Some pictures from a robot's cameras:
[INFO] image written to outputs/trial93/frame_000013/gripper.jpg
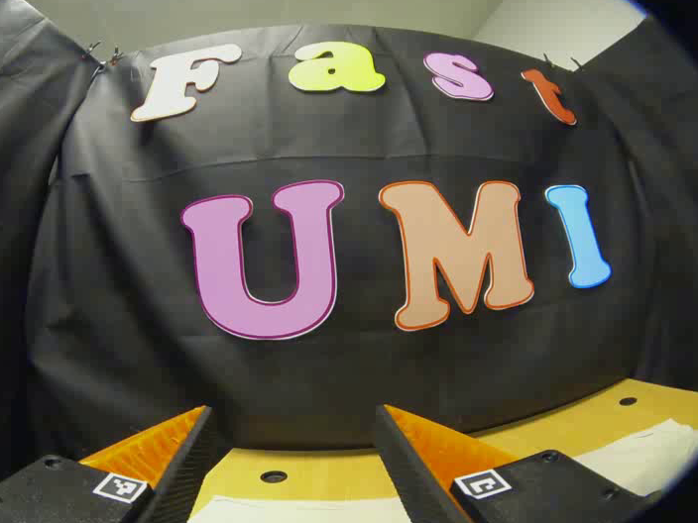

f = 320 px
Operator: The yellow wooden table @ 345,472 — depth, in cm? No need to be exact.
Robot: 50
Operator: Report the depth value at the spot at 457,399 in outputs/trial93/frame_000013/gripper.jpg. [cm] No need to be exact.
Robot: 58
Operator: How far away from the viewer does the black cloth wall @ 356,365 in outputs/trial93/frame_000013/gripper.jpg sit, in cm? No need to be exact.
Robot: 56
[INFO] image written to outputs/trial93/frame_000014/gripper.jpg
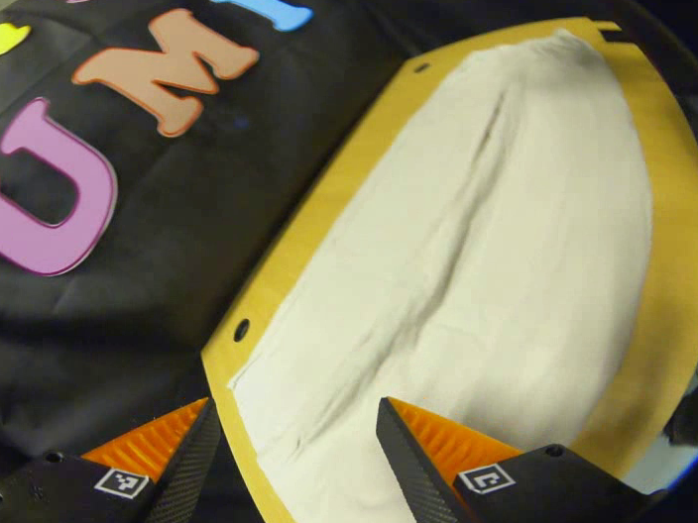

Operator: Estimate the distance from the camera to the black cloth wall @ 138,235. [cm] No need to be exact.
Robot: 47
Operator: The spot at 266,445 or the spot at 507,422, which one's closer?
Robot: spot at 507,422
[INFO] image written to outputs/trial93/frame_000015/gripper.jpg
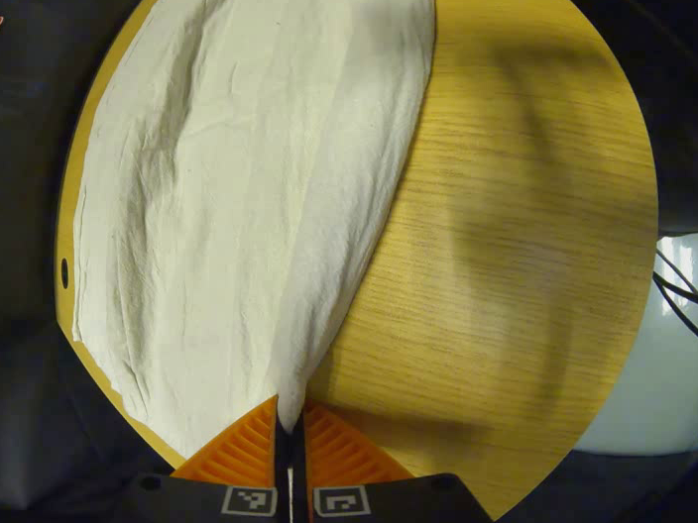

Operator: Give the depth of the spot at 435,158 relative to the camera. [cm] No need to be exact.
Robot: 11
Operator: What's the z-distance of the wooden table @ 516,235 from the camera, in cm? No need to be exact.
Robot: 10
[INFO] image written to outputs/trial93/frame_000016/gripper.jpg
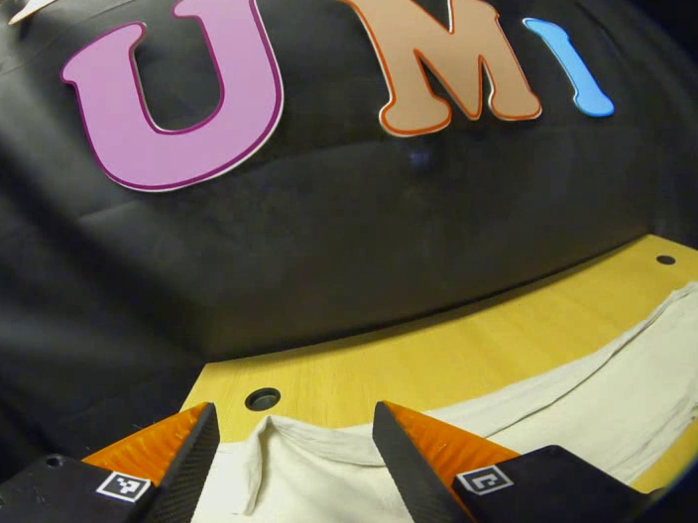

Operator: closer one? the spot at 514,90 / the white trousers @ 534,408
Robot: white trousers @ 534,408
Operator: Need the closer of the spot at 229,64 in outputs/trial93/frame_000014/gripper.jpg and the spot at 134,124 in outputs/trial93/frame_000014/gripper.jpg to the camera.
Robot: spot at 134,124 in outputs/trial93/frame_000014/gripper.jpg
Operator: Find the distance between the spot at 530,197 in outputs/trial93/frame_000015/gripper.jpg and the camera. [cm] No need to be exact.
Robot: 9
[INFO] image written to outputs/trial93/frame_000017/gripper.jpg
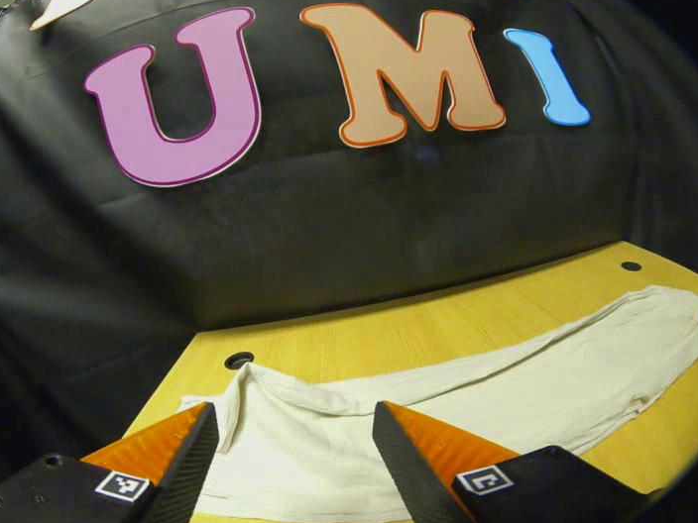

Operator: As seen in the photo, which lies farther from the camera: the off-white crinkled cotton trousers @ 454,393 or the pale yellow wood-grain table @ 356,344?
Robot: pale yellow wood-grain table
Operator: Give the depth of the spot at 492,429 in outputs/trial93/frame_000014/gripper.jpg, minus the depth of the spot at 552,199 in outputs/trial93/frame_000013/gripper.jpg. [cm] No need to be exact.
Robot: -48
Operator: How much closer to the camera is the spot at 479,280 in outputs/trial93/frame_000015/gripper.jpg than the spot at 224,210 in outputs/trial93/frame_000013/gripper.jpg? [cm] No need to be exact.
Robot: 45
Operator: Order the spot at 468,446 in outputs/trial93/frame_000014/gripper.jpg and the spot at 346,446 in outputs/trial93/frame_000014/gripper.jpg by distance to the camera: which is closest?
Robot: spot at 468,446 in outputs/trial93/frame_000014/gripper.jpg
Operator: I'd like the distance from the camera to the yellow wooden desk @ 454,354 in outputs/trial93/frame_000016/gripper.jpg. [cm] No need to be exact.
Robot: 42
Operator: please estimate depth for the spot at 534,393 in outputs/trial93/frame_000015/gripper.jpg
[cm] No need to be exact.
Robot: 9
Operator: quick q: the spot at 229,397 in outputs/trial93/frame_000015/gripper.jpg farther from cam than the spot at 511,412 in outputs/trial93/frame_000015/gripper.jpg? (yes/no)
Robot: Yes
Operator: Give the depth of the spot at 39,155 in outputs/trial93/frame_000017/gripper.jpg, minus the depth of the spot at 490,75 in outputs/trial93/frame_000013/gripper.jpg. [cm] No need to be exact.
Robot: -41
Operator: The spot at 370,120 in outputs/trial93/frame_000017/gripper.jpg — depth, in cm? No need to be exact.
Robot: 45
